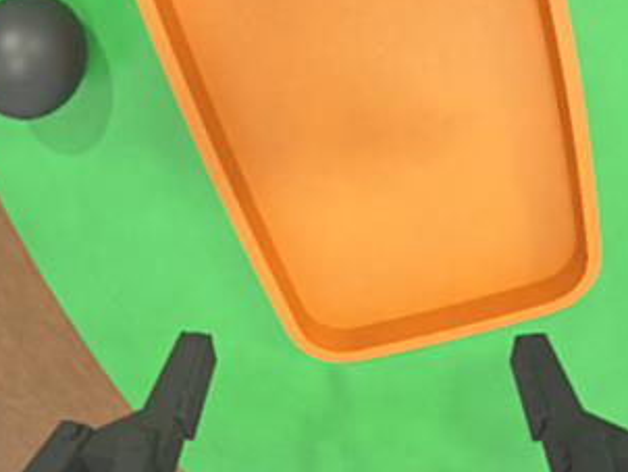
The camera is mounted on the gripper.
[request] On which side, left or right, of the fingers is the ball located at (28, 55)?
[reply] left
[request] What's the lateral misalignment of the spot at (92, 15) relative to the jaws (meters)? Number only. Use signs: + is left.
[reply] 0.126
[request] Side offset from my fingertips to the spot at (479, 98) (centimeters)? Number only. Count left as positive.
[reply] -5.1
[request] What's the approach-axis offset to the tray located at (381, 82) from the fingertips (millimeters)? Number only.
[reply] 135
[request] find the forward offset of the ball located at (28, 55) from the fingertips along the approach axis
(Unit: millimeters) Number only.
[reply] 88
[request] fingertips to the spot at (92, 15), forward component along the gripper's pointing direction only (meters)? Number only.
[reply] 0.139
